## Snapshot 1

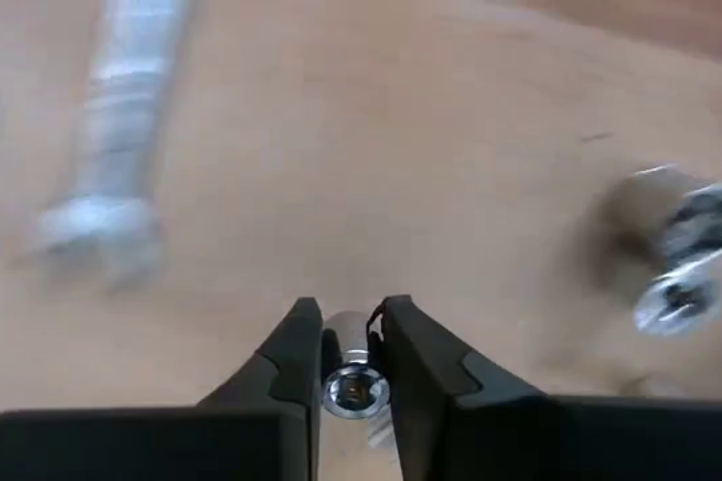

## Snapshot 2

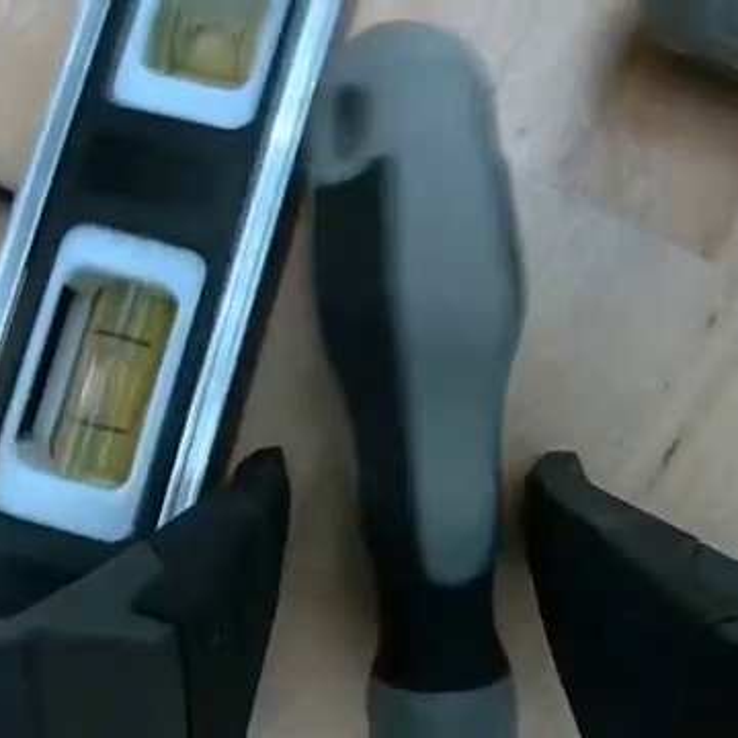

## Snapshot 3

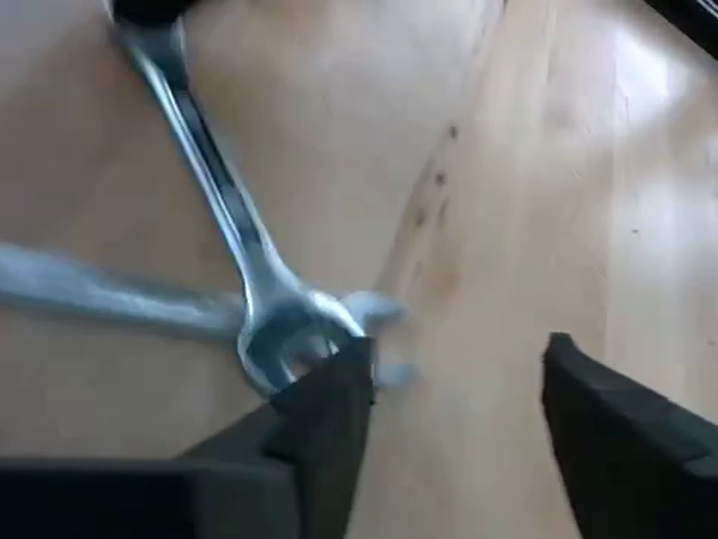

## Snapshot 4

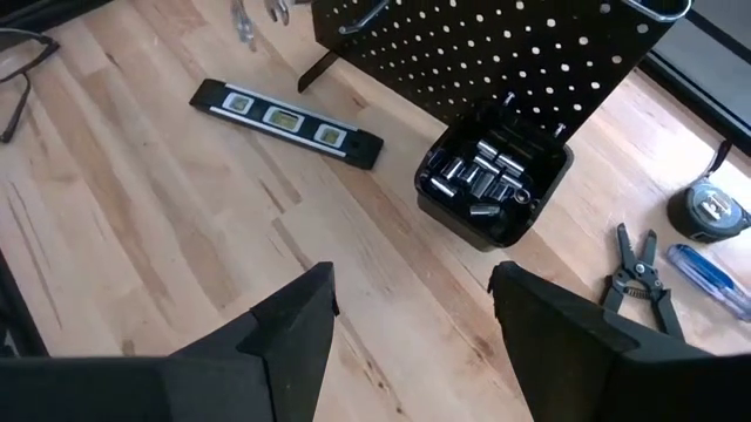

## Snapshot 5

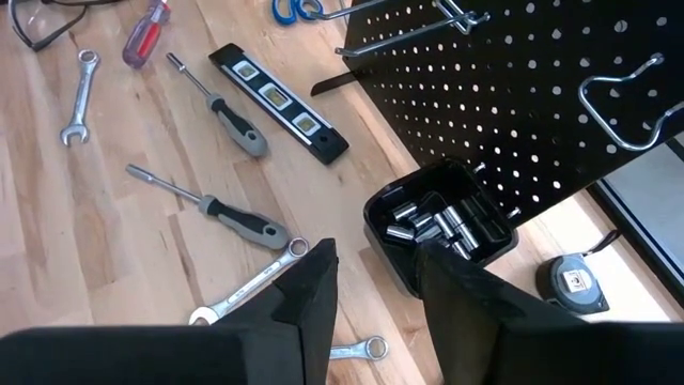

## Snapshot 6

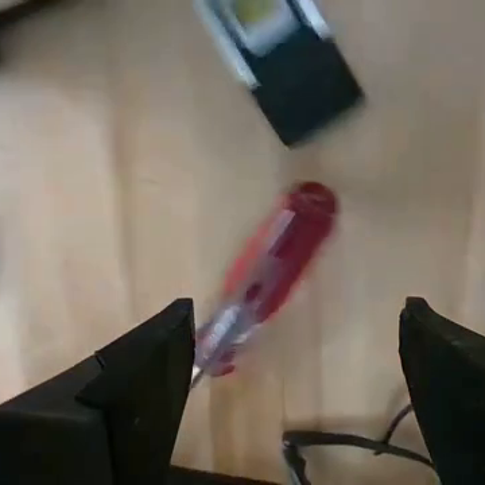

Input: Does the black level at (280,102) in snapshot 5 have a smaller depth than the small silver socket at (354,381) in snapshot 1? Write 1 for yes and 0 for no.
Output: 0
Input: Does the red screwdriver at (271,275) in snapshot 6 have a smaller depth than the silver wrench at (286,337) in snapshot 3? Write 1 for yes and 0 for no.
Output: 0
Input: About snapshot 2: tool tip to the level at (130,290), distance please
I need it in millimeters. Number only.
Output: 54
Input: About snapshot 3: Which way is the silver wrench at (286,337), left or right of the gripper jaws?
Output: left
